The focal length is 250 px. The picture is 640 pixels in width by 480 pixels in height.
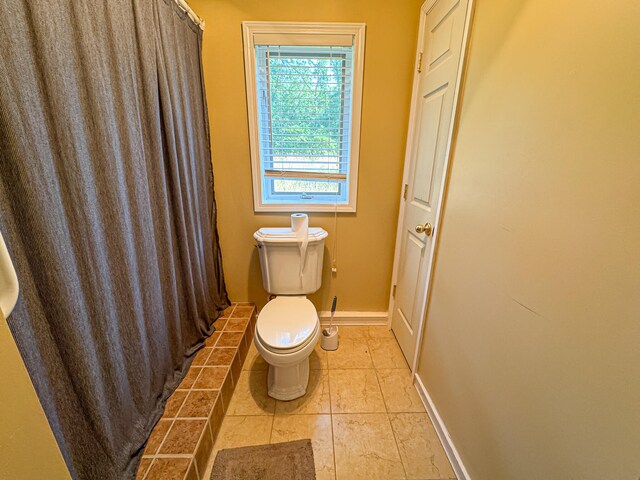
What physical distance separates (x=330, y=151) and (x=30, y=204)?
1.45 meters

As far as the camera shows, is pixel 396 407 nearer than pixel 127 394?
No

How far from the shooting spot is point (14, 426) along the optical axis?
377 mm

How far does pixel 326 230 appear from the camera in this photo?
1821mm

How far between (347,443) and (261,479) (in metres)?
0.40

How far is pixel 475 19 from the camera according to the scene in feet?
3.19

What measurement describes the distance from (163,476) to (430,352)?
1234 millimetres

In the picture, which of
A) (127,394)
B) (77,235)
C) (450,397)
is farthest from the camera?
(450,397)

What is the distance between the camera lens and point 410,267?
1607mm

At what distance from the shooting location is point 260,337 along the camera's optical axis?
1.26 m

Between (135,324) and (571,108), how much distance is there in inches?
58.9

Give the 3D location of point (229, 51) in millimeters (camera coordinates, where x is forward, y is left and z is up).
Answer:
(1511, 540, 1124)

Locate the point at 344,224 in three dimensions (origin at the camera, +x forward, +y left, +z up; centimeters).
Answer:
(181, -18, 11)

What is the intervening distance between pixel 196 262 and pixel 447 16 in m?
1.76

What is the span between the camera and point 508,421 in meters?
0.80

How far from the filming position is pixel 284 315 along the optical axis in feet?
4.62

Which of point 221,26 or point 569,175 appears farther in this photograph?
point 221,26

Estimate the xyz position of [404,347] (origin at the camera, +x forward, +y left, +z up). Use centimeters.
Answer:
(169, -56, -72)

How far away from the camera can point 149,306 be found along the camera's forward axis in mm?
1055

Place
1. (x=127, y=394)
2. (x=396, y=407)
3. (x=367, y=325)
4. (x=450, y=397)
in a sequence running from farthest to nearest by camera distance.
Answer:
(x=367, y=325) → (x=396, y=407) → (x=450, y=397) → (x=127, y=394)

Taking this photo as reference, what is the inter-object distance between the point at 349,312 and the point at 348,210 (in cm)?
82

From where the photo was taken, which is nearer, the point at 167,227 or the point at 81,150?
the point at 81,150

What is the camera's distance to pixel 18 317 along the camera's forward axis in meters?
0.57
